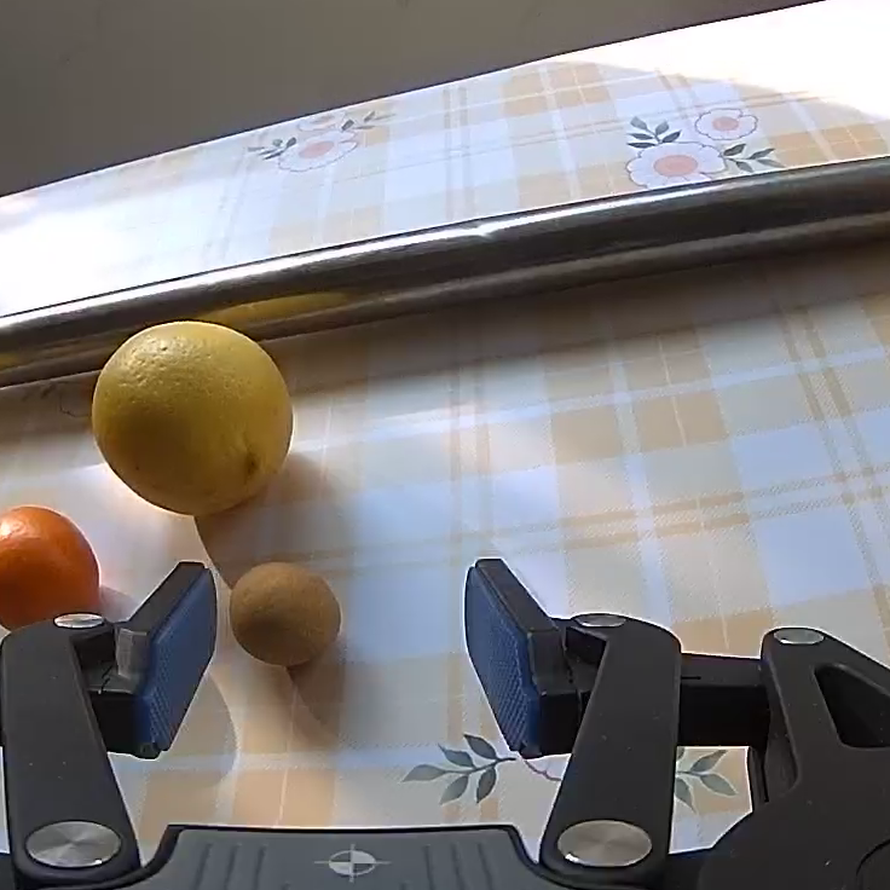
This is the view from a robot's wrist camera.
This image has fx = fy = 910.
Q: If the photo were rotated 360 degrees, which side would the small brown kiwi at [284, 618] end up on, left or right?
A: left
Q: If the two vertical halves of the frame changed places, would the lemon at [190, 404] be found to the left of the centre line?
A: no
